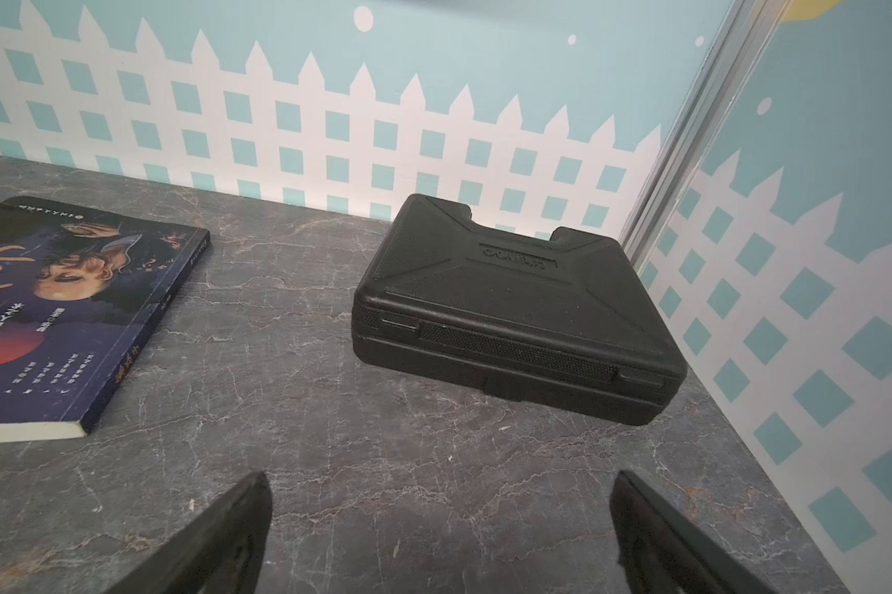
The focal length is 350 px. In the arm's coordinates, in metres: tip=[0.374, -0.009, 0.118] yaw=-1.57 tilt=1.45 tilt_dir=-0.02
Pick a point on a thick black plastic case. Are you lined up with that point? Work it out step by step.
Thick black plastic case: at (507, 314)
Spot straight below the gripper: below the image
Error right in the image ≈ 0.050 m
Error up in the image ≈ 0.145 m
Image right, in the arm's axes = (cos(yaw), sin(yaw)) = (cos(-1.57), sin(-1.57)) = (0.001, -1.000)
Image up, in the arm's axes = (-sin(yaw), cos(yaw)) = (1.000, 0.001)
Move = error right · image right + error up · image up = 0.050 · (0.001, -1.000) + 0.145 · (1.000, 0.001) = (0.145, -0.050) m
Target = tip + move = (0.374, -0.009) + (0.145, -0.050) = (0.519, -0.059) m
Distance to move = √(0.145² + (-0.050)²) = 0.153 m
Lined up (within 0.02 m)? 0.153 ≥ 0.02, so no
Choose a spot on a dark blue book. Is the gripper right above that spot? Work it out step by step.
Dark blue book: at (67, 277)
Spot straight below the gripper: below the image
Error right in the image ≈ -0.273 m
Error up in the image ≈ 0.173 m
Image right, in the arm's axes = (cos(yaw), sin(yaw)) = (cos(-1.57), sin(-1.57)) = (0.001, -1.000)
Image up, in the arm's axes = (-sin(yaw), cos(yaw)) = (1.000, 0.001)
Move = error right · image right + error up · image up = -0.273 · (0.001, -1.000) + 0.173 · (1.000, 0.001) = (0.173, 0.273) m
Target = tip + move = (0.374, -0.009) + (0.173, 0.273) = (0.547, 0.264) m
Distance to move = √(0.173² + 0.273²) = 0.323 m
Lined up (within 0.02 m)? 0.323 ≥ 0.02, so no
